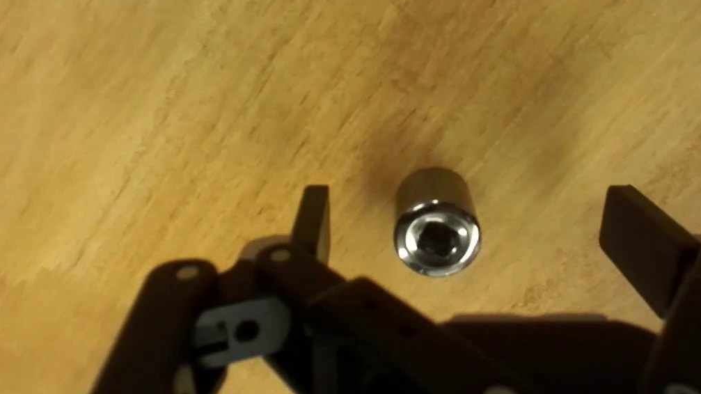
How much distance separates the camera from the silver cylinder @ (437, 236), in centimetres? 16 cm from the camera.
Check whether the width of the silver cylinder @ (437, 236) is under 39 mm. yes
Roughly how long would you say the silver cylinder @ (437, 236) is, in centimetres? Roughly 4 cm at its longest.
